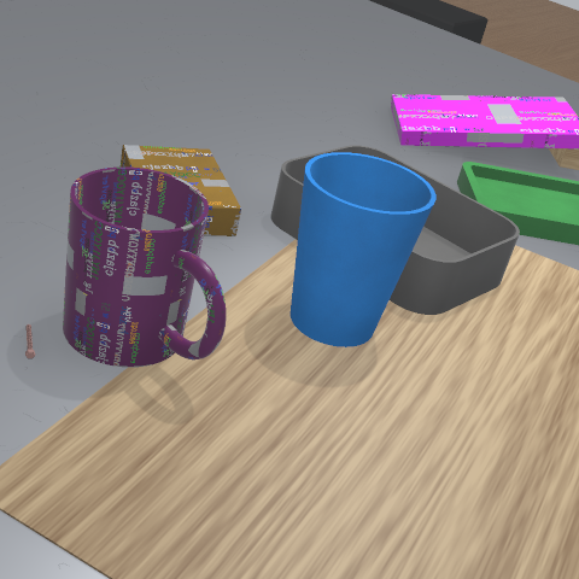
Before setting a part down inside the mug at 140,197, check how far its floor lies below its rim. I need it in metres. 0.083
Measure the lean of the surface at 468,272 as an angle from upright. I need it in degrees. 0
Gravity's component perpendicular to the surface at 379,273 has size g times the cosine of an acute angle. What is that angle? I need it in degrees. 83
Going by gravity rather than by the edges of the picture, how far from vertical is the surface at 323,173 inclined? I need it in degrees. 7
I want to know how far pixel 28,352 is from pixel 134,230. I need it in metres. 0.099
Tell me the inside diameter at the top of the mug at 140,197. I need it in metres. 0.070
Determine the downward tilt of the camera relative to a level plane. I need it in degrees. 31
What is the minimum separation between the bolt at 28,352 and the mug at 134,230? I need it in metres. 0.018
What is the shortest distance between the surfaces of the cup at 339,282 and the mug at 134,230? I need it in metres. 0.062
